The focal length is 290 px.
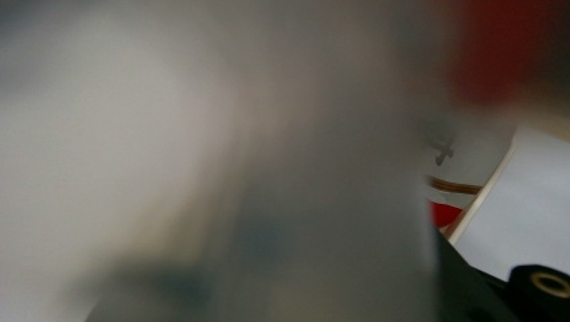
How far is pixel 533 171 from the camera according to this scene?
0.967 feet

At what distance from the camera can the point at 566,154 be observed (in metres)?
0.31

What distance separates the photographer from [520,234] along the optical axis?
25.3 centimetres

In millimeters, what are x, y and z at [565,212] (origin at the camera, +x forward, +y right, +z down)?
(266, 256, 47)

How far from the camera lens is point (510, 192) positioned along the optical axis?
27.9cm

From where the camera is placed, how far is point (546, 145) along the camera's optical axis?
0.32 meters

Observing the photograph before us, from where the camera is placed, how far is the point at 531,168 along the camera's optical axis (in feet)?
0.97

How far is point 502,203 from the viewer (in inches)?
10.72

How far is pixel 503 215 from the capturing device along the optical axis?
0.27 metres

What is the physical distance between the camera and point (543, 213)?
0.27 m
